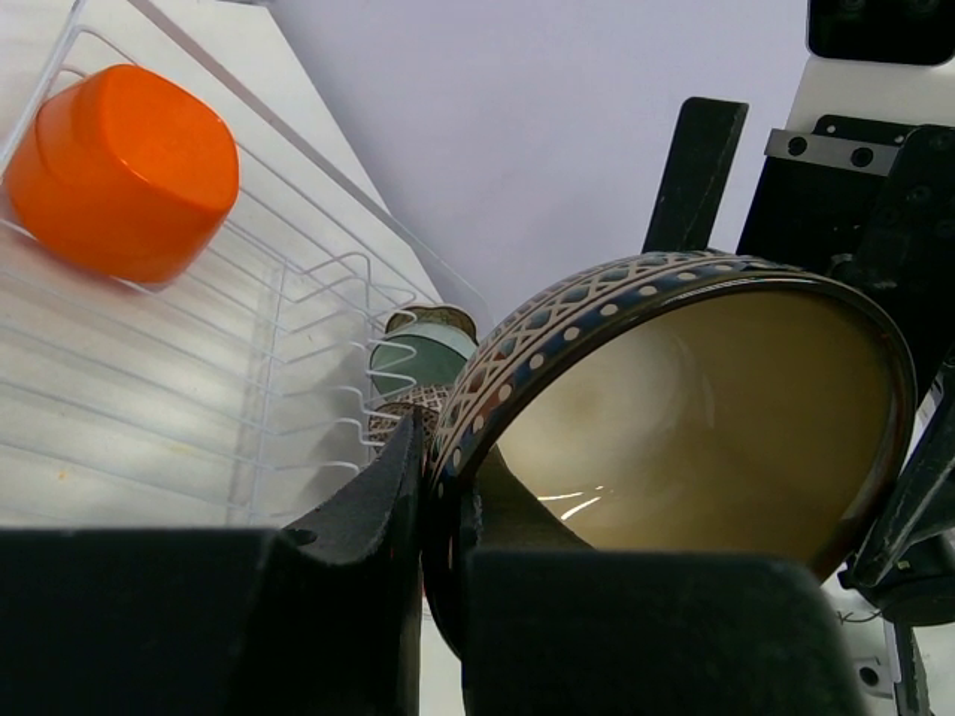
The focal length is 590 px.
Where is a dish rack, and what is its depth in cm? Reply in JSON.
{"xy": [211, 399], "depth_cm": 41.2}
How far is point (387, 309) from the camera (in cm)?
65.3
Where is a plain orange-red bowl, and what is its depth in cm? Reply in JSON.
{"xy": [121, 178], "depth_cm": 30.6}
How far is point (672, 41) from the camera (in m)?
0.61
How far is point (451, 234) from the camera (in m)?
0.77
